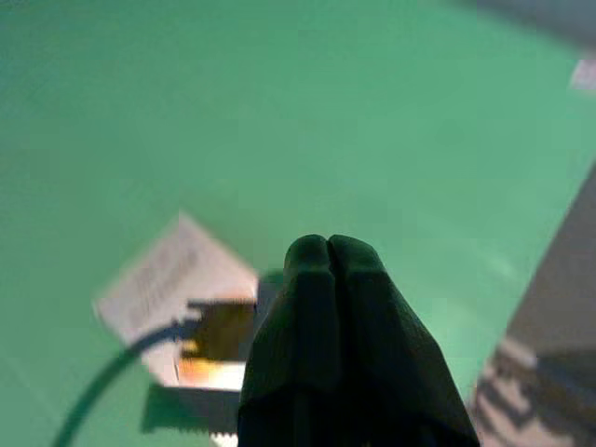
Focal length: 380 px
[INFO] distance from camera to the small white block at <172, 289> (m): 0.150
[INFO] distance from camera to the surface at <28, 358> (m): 0.145
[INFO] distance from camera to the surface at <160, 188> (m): 0.176
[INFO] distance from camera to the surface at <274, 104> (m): 0.198
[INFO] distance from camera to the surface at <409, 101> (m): 0.195
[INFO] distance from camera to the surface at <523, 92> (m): 0.196
